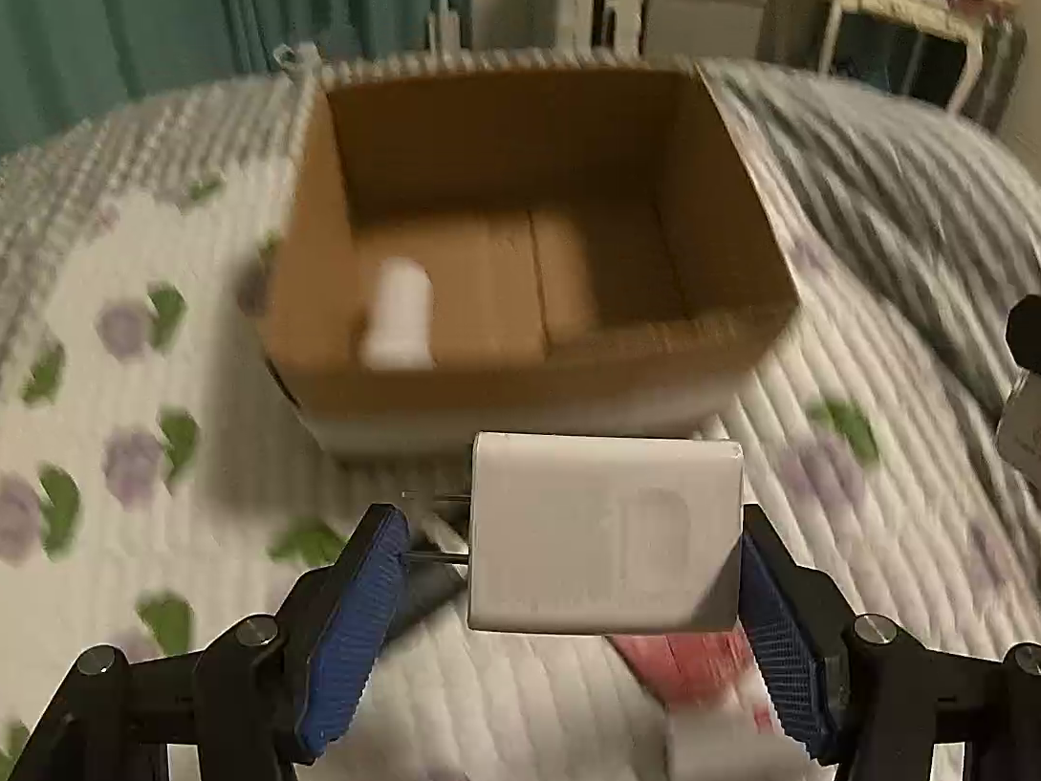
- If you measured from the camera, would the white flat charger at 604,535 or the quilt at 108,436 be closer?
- The white flat charger
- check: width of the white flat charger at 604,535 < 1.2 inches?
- No
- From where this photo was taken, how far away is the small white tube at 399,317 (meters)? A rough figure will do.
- About 0.30 meters
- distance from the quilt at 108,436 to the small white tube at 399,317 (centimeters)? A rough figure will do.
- About 19 centimeters
